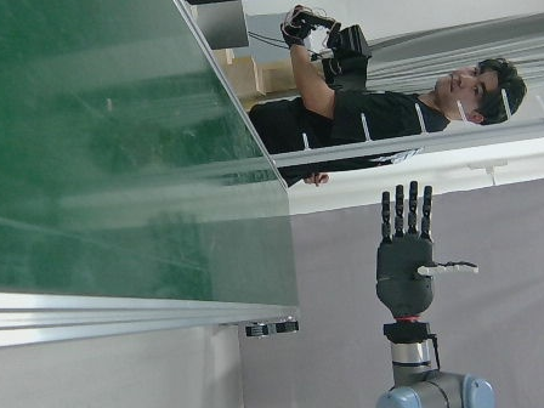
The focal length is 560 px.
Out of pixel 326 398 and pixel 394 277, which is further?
pixel 326 398

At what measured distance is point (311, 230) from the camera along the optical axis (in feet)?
4.662

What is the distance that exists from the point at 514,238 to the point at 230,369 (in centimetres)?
75.3

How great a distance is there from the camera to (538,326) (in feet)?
4.350

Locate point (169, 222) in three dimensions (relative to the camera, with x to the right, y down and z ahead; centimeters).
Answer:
(-7.9, 1.4, 42.7)

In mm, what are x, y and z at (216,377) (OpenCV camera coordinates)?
(-124, 384, 1261)

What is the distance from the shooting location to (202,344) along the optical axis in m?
1.186

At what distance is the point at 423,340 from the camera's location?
0.921 m

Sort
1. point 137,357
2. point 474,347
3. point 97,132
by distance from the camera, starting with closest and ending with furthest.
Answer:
point 97,132 → point 137,357 → point 474,347

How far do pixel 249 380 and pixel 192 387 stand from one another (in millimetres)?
311

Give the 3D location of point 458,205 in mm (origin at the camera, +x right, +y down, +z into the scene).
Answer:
(455, 3, 1402)

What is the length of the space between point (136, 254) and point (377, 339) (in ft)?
3.574

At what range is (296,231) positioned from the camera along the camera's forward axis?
4.677 ft

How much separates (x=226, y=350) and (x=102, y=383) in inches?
26.92

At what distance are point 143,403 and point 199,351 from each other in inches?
12.63

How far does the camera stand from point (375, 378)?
1.336 meters

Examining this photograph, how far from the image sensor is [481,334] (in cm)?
133.6

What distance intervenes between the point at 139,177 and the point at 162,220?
0.053 metres

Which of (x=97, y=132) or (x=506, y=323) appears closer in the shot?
(x=97, y=132)

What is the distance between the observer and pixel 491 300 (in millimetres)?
1348

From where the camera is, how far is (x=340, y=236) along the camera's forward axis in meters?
1.410

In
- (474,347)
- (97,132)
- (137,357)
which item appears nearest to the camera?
(97,132)

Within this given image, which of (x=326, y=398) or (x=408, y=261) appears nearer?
(x=408, y=261)
